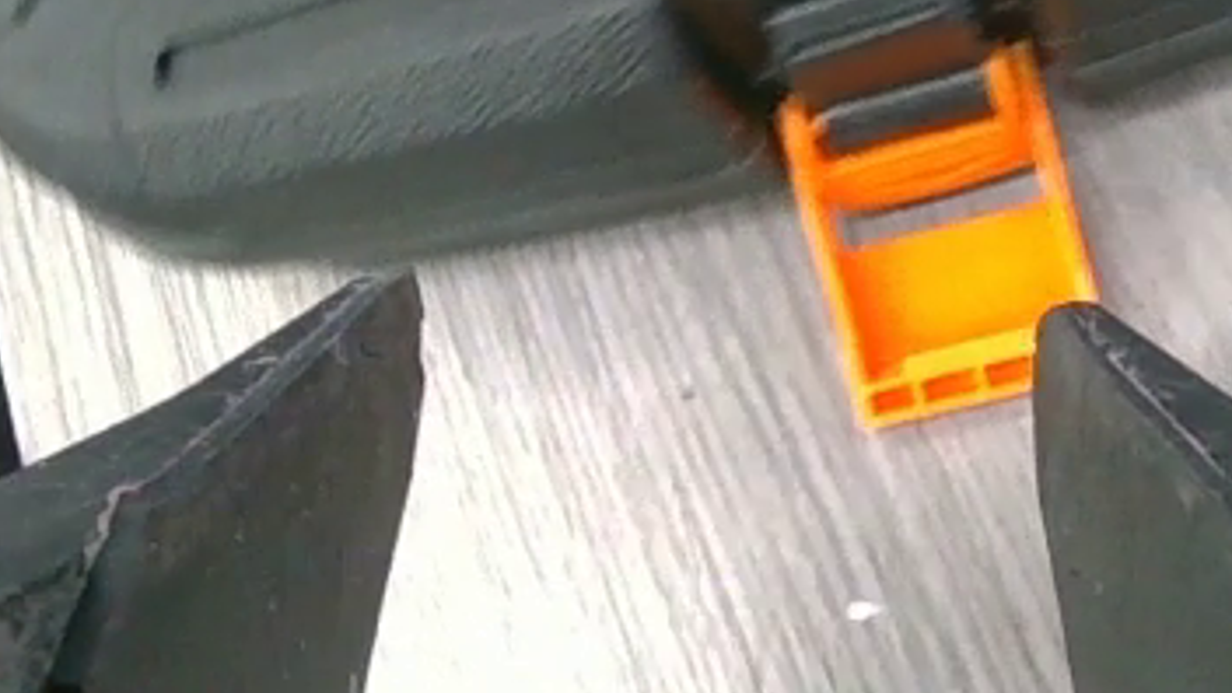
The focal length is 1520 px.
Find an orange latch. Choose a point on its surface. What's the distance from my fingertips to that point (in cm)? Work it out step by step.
Where the fingertips would meet: pixel (716, 324), depth: about 14.9 cm
Orange latch: pixel (939, 215), depth: about 20.9 cm
Forward = object depth - fingertip depth = 20.9 - 14.9 = 6.0 cm
Right of the fingertips: about 3.0 cm
Down from the fingertips: about -0.8 cm
Straight-line distance = sqrt(forward^2 + right^2 + down^2) = sqrt(6.0^2 + 3.0^2 + (-0.8)^2) = 6.8 cm
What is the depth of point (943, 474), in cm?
21.9
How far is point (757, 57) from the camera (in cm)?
19.2
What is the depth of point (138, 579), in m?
0.084
